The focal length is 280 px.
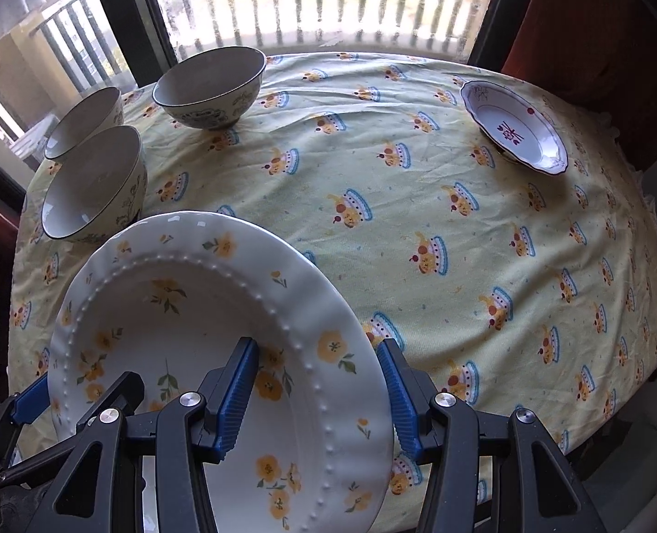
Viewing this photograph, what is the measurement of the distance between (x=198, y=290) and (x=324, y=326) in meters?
0.064

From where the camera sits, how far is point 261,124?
28.7cm

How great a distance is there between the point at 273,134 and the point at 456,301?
0.246m

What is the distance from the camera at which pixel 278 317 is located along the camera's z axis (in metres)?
0.105

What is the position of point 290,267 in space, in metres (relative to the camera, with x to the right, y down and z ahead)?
(-0.015, 0.001, 0.110)

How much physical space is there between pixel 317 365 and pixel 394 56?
47.4cm

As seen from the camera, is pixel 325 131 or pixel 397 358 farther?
pixel 325 131

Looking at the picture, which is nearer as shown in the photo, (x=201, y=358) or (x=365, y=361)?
(x=365, y=361)

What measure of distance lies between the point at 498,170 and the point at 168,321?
35.7 centimetres

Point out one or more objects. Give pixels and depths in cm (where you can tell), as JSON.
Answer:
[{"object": "yellow printed cloth", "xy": [411, 216], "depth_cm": 25.1}, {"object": "bowls", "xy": [84, 120]}]

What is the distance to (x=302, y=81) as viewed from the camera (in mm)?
320

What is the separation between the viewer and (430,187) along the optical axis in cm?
26.5

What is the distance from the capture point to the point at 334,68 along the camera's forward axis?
33.6 cm

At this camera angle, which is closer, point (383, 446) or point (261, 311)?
point (383, 446)

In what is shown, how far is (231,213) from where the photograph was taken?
0.236 meters

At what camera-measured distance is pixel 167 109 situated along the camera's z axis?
0.697ft

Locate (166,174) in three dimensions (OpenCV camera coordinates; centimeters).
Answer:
(-17.4, -10.1, 25.9)

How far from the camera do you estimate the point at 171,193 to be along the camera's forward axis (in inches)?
9.85
